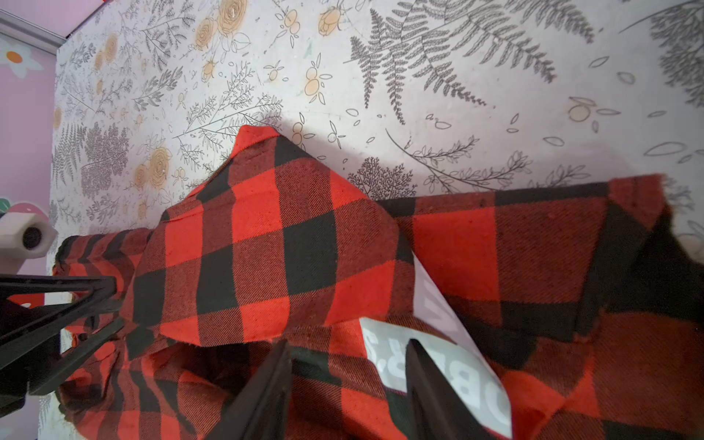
The camera sees the cloth @ [286, 248] at a depth of 15.0 centimetres.
Aligning the TCP with the cloth @ [286, 248] requires a shift to the left.
According to the wrist camera, the cloth @ [286, 248] sits relative to the claw's center line at 0.3 centimetres up.
